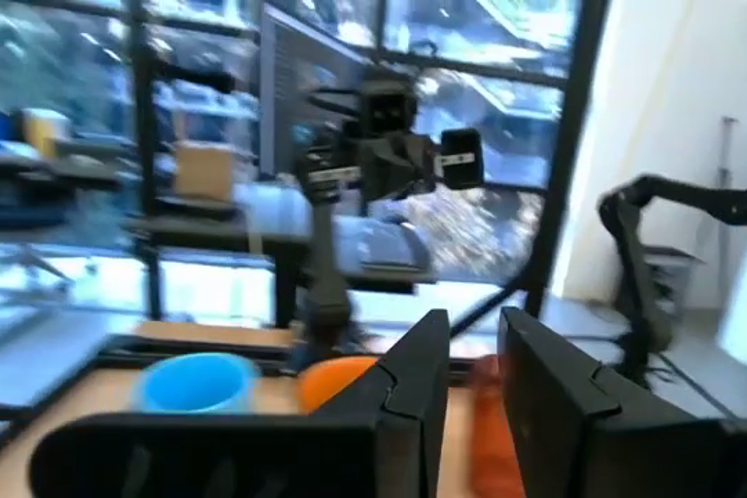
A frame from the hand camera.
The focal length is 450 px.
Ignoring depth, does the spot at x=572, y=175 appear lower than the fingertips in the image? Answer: No.
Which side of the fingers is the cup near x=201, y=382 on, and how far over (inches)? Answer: Left: 8.7 in.
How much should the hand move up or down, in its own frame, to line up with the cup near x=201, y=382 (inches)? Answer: Down: 7.5 in.
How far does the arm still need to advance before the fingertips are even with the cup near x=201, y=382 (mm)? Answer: Around 240 mm.
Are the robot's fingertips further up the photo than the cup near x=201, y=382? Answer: Yes.
